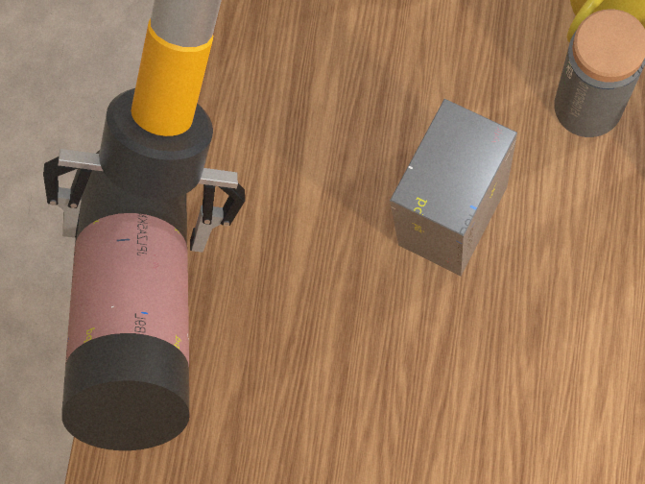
Q: distance camera the jar at x=600, y=72
In inches, please.
A: Estimated at 32.7 in.
Q: Not the pixel distance, the real one: how far is the bottle at x=128, y=321 from pixel x=498, y=125? In inches, please.
A: approx 12.1 in
Q: does the camera sit more than 20 in from the box at x=452, y=186
A: yes
